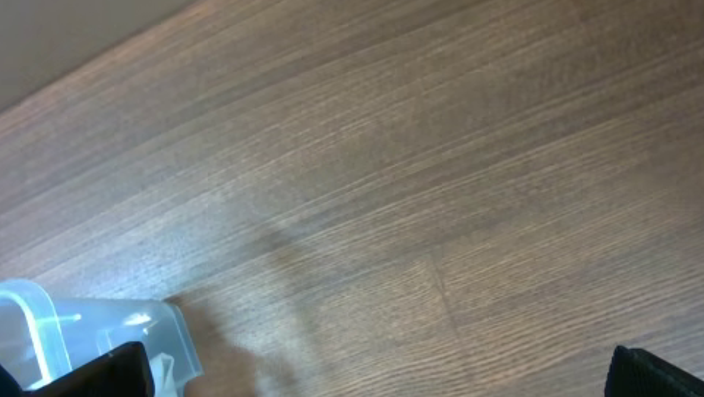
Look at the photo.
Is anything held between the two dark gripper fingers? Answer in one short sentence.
No, the gripper is open with nothing held between its fingers.
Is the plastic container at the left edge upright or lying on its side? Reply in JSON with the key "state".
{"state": "lying on its side"}
What's the range from the camera to point x=120, y=169? No need to be exact. Tell me briefly.
Depth: 43 centimetres.
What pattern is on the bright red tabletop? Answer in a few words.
It's brown, with a wood grain.
